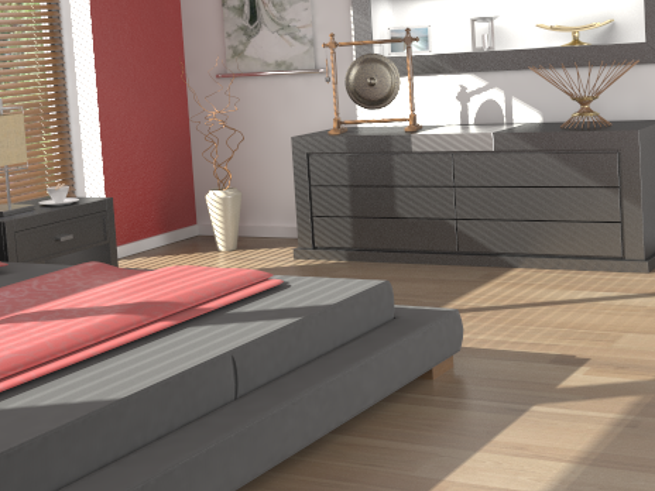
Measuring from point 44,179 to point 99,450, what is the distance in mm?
3768

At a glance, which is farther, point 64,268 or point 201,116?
point 201,116

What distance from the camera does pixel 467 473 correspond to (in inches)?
123

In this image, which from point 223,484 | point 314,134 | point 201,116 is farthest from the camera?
point 201,116

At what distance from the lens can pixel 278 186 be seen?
6.87 meters

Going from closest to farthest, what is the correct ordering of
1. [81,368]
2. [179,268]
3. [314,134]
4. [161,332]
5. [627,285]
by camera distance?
[81,368], [161,332], [179,268], [627,285], [314,134]

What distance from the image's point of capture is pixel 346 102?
6573 mm

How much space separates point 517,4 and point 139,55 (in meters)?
2.02

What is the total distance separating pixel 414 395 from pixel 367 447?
0.48 m

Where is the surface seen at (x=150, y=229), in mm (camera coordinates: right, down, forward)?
(-966, -89, 6798)

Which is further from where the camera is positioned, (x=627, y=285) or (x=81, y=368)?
(x=627, y=285)

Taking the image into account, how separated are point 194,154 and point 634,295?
2.99 m

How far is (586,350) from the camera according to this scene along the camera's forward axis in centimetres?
420

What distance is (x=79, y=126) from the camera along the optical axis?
6452 mm

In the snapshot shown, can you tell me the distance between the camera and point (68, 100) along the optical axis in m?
6.46

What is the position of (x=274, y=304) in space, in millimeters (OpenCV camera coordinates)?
(-158, 172, 3723)

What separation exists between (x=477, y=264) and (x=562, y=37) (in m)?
1.30

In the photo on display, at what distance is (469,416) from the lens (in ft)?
11.7

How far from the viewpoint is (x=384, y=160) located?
5898 millimetres

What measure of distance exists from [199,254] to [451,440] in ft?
10.9

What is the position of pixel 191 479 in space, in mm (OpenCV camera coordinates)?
(-300, 511, 2782)

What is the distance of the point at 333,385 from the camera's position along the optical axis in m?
3.35

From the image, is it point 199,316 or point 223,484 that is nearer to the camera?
point 223,484
